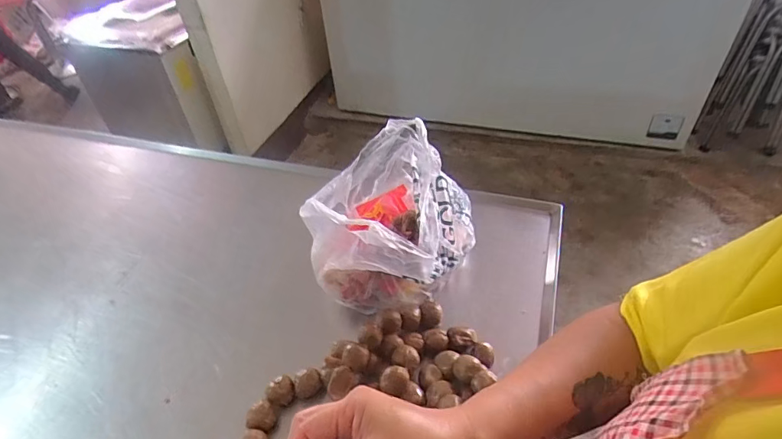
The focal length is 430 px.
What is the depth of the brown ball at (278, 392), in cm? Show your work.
Endpoints: (282, 375), (282, 407)
True size: about 4.1 cm
Size in pixels = 407 - 375 = 32 px
Depth = focal length * true size / size in pixels = 430 * 4.1 / 32 = 55.1 cm
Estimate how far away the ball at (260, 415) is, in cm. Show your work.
Endpoints: (246, 416), (278, 415)
True size: about 4.0 cm
Size in pixels = sqrt((278 - 246)^2 + (416 - 415)^2) = 32 px
Depth = focal length * true size / size in pixels = 430 * 4.0 / 32 = 53.8 cm
